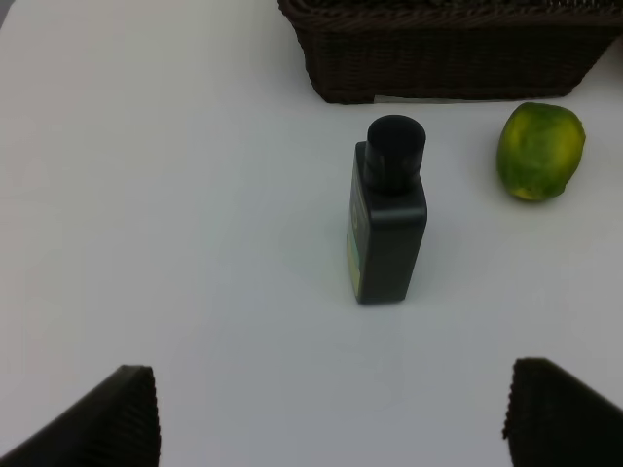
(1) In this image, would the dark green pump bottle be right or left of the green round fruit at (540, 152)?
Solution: left
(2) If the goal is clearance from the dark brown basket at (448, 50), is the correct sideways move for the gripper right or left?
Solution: left
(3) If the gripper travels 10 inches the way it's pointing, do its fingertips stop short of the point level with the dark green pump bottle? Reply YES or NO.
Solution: NO
